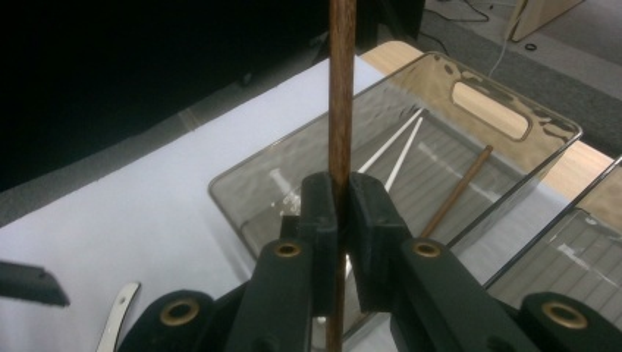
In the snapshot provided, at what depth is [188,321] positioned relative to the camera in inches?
2.14

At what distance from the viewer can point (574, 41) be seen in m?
1.46

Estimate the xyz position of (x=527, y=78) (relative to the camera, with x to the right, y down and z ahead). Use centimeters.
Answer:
(93.3, -42.1, 136.1)

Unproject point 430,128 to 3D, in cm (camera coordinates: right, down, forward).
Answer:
(13.6, -5.4, 36.1)

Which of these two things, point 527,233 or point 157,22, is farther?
point 157,22

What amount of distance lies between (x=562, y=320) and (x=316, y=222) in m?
0.05

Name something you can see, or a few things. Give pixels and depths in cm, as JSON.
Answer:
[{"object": "brown chopstick", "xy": [341, 94], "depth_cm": 8.5}]

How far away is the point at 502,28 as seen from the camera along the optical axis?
1574mm

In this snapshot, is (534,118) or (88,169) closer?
(534,118)

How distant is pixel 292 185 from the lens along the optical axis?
1.077 feet

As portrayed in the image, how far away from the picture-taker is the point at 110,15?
0.93 m

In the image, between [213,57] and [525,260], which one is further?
[213,57]

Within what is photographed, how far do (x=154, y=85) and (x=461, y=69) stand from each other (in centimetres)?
116.0

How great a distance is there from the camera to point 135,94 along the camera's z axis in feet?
3.81

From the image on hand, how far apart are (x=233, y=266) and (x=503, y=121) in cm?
28.8

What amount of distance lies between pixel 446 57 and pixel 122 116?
1218 mm

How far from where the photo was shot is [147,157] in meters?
0.39

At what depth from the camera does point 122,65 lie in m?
1.05
